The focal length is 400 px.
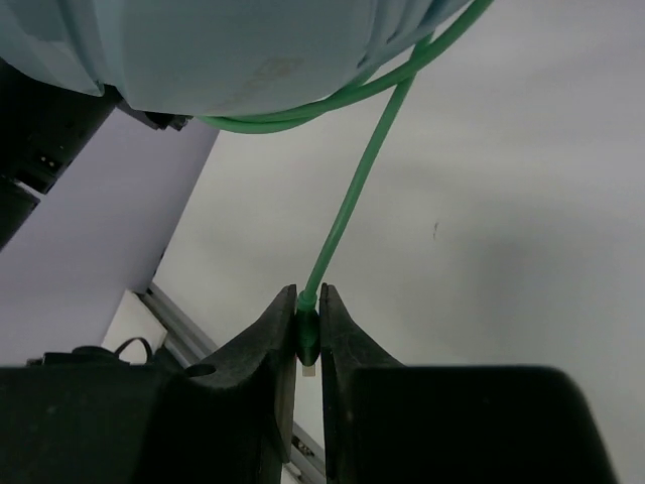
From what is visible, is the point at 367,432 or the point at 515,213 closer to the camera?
the point at 367,432

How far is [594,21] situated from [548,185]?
11.9 cm

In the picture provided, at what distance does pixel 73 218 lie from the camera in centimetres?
58.0

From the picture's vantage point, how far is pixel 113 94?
164 millimetres

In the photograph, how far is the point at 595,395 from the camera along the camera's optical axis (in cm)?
19.8

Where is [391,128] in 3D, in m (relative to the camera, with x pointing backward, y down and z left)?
(-0.361, -0.105, -0.061)

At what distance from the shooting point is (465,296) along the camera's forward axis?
261 mm

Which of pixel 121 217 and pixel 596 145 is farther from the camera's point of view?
pixel 121 217

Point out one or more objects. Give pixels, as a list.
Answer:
- green cable (354, 197)

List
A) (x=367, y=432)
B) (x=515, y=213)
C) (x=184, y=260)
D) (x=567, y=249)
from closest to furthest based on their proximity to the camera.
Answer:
(x=367, y=432) < (x=567, y=249) < (x=515, y=213) < (x=184, y=260)

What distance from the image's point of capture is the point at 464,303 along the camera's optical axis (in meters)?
0.261

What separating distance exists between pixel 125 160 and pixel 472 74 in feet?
1.676

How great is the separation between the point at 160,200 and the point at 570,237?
0.594m

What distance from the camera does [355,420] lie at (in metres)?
0.031

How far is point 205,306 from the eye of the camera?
1.567ft

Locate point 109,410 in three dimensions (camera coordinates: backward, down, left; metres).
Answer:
(-0.031, 0.013, 0.017)

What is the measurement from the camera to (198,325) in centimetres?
47.4

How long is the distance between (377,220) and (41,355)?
22.62 inches
